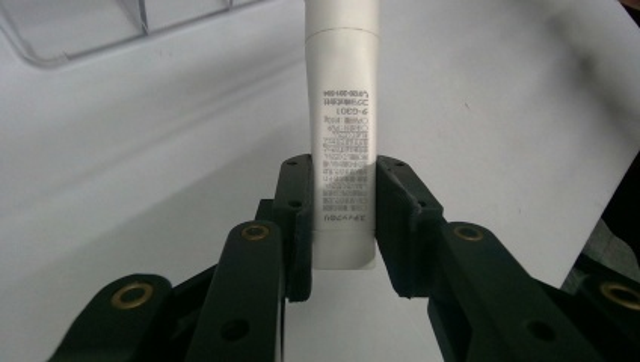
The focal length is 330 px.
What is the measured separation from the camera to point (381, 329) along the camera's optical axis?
0.145 metres

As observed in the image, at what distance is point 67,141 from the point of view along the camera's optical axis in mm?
118

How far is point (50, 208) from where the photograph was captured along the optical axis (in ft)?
0.364

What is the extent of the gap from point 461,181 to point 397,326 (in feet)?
0.294

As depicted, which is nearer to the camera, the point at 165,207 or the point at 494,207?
the point at 165,207

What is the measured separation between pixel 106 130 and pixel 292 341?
0.109 meters

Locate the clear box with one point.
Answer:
[113, 30]

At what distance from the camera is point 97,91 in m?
0.126

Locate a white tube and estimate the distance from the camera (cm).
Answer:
(343, 113), 9.0 cm

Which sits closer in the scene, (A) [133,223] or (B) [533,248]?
(A) [133,223]

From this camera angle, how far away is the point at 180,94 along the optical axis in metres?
0.138

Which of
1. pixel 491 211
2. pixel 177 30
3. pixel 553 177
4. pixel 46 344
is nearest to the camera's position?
pixel 46 344

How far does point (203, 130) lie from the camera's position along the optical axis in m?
0.138

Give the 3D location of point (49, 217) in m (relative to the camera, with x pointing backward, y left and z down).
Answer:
(-0.110, 0.092, 0.012)

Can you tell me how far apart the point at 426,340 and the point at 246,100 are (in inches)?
5.46

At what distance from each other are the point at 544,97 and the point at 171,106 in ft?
0.844

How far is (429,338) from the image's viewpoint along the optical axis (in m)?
0.153

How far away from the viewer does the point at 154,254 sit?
0.392ft

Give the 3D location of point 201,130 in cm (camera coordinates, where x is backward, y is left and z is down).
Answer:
(-13.8, 5.0, -2.1)
